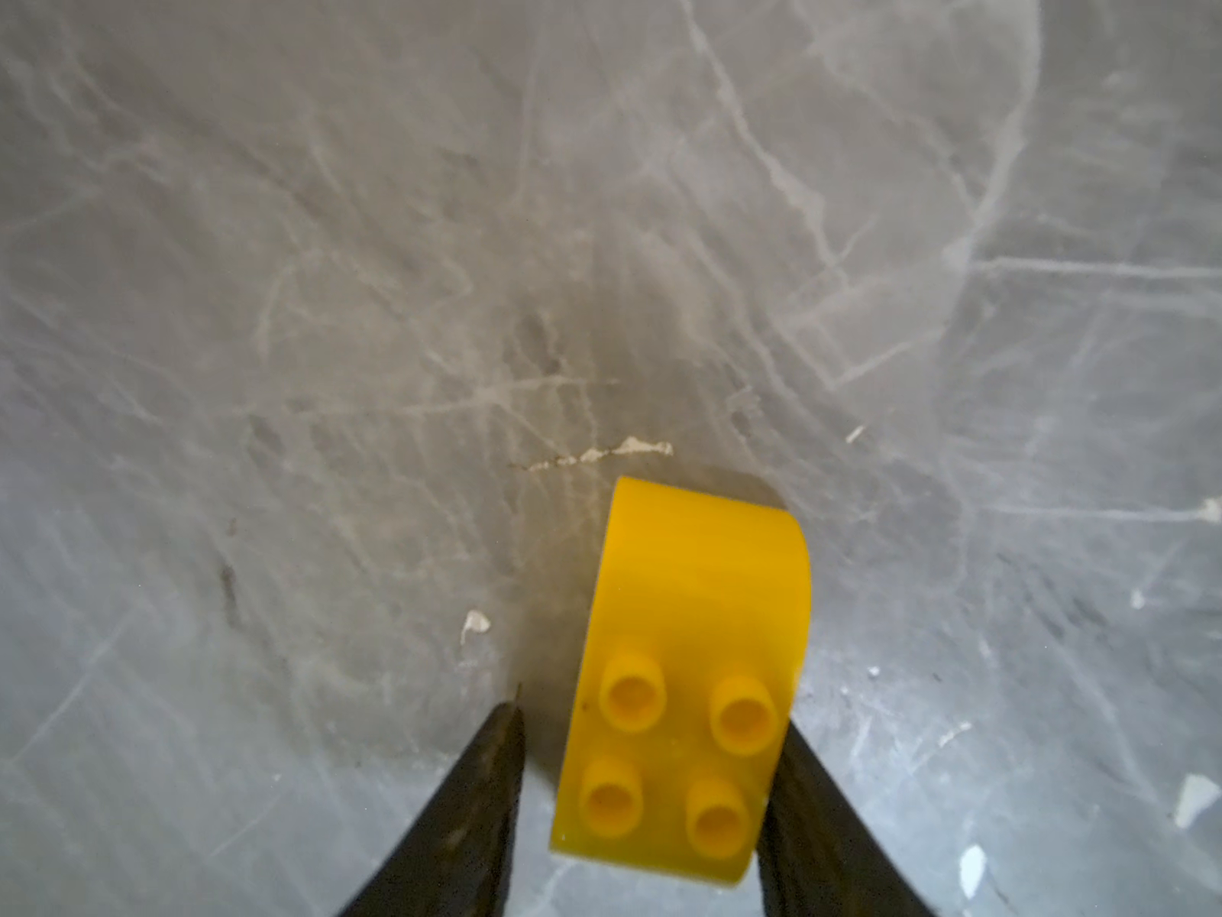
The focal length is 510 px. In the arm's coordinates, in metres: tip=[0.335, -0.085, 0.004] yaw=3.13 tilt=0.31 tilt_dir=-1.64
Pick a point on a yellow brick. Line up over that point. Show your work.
Yellow brick: pixel (702, 600)
Spot straight below the gripper: (627, 733)
Gap right in the picture ≈ 0.011 m
Gap up in the picture ≈ 0.033 m
Picture right, in the arm's axes = (cos(yaw), sin(yaw)) = (cos(3.13), sin(3.13)) = (-1.000, 0.012)
Picture up, in the arm's axes = (-sin(yaw), cos(yaw)) = (-0.012, -1.000)
Move = gap right × picture right + gap up × picture up = 0.011 × (-1.000, 0.012) + 0.033 × (-0.012, -1.000) = (-0.011, -0.033) m
Goal = tip + move = (0.335, -0.085) + (-0.011, -0.033) = (0.324, -0.118) m
Length of the move = √((-0.011)² + (-0.033)²) = 0.035 m
Lined up to begin with (within 0.02 m)? 0.035 ≥ 0.02, so no
